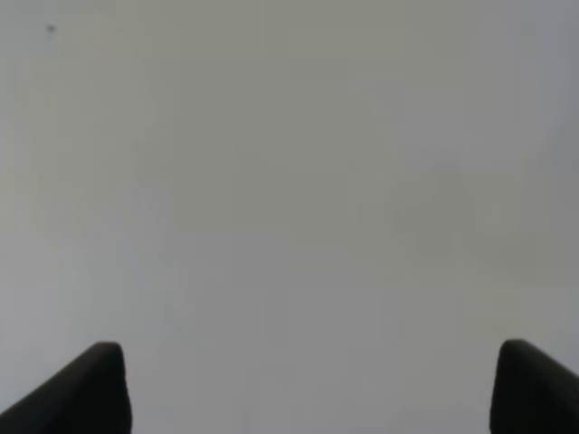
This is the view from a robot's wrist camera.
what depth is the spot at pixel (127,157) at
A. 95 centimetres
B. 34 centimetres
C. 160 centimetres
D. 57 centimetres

B

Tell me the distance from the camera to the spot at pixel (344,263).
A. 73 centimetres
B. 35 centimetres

B

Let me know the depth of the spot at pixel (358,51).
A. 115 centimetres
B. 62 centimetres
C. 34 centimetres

C

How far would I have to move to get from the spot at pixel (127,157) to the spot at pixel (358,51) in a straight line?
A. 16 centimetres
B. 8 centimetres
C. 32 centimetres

A

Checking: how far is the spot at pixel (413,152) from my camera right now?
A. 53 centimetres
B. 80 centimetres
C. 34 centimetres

C

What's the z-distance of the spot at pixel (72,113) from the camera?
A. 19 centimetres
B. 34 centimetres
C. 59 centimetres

B

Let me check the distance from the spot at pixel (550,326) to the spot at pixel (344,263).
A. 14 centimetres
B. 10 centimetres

A

